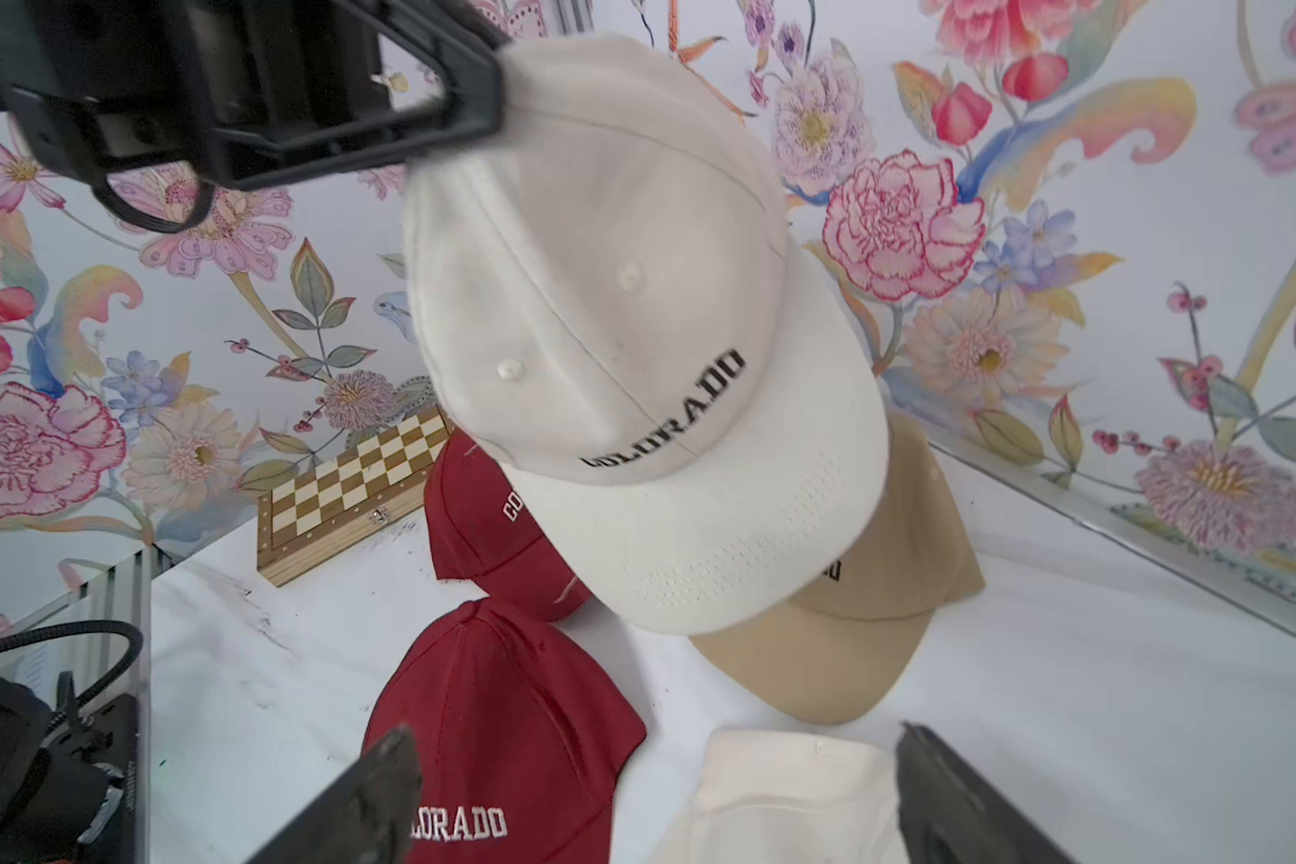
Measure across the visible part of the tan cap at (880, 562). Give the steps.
True size: about 19.6 cm
Edges: (760, 697), (948, 487)
Size in pixels = sqrt((948 - 760)^2 + (697 - 487)^2) = 282 px
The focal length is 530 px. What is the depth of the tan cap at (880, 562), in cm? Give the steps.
Depth = focal length * true size / size in pixels = 530 * 19.6 / 282 = 36.8 cm
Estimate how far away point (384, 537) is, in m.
0.585
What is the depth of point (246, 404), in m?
0.654
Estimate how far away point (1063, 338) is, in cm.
42.3
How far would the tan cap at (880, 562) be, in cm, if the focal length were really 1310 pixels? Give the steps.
Depth = focal length * true size / size in pixels = 1310 * 19.6 / 282 = 91.0 cm
